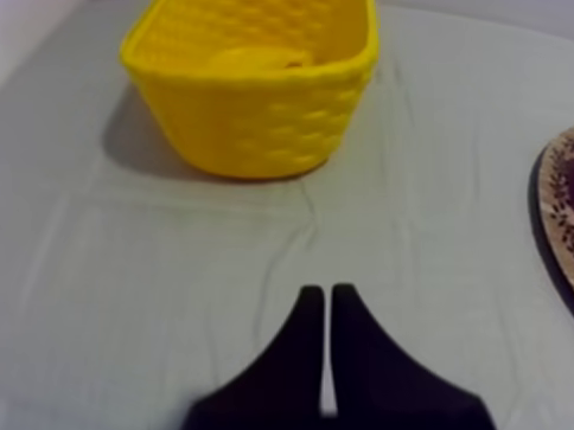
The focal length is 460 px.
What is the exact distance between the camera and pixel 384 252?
0.33 metres

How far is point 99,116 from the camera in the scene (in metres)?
0.44

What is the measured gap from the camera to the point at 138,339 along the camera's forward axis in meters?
0.29

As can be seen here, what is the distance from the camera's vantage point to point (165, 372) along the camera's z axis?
0.27m

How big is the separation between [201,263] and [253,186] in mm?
83

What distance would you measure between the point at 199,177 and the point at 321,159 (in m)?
0.10

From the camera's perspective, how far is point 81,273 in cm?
32.1

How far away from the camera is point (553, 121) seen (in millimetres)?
441

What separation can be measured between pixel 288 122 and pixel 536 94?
1.126 ft

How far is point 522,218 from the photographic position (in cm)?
35.4

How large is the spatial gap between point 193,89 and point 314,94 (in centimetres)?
8.0

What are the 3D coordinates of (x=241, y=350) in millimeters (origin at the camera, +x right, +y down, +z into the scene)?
(-30, 86, 285)

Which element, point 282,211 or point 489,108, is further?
point 489,108

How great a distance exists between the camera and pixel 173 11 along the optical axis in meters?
0.40

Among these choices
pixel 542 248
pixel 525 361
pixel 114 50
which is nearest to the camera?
pixel 525 361

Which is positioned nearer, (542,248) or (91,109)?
(542,248)

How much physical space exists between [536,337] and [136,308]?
0.28 meters

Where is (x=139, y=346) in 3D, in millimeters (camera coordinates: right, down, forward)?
(-99, 87, 285)

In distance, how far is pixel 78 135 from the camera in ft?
1.38

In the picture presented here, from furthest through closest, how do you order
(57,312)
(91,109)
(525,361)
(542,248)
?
(91,109) > (542,248) > (57,312) > (525,361)

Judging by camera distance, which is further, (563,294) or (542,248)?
(542,248)

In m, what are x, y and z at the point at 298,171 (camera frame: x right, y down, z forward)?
(0.009, -0.035, 0.369)

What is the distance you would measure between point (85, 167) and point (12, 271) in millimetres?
120
